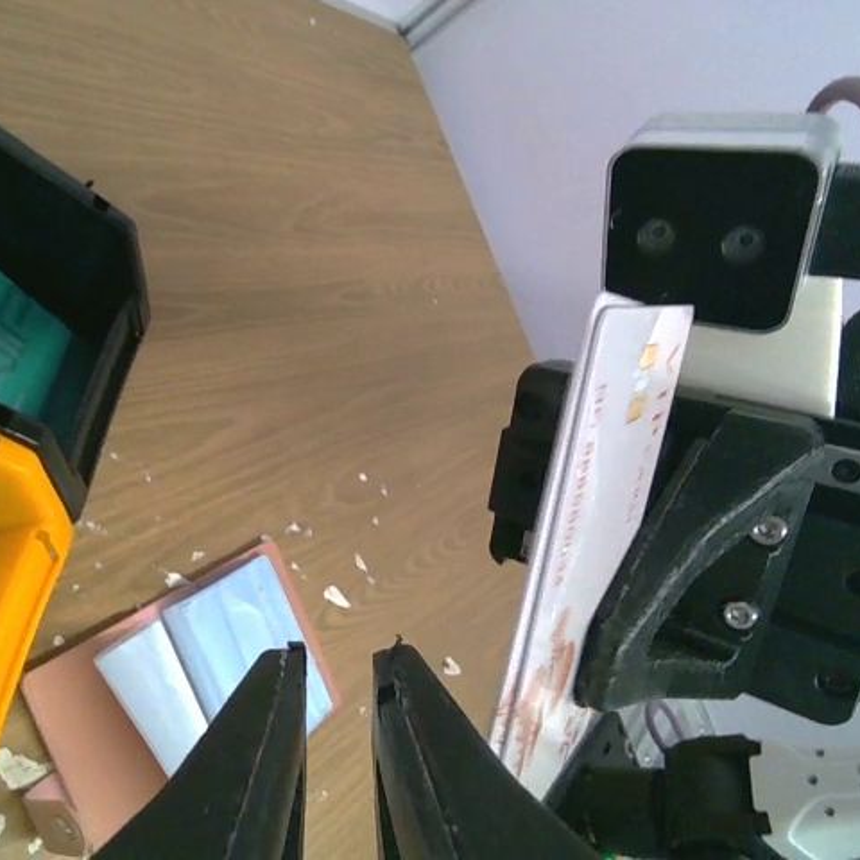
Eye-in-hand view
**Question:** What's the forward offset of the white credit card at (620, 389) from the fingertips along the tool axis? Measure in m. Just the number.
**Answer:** 0.013

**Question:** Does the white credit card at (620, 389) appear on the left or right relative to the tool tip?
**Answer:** right

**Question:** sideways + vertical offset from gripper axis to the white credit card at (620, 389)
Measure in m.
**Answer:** 0.036 to the right; 0.038 up

